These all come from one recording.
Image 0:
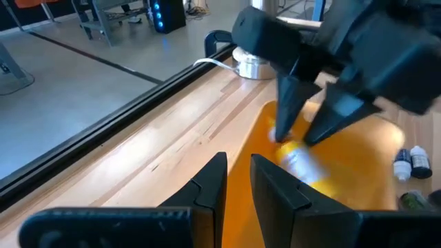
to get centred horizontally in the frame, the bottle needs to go left.
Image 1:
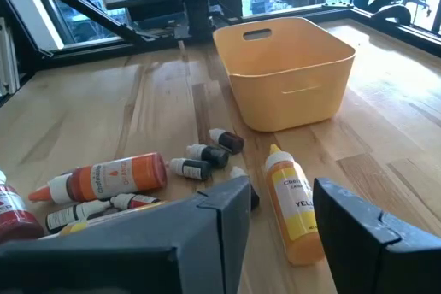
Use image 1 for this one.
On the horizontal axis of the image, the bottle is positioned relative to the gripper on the right.
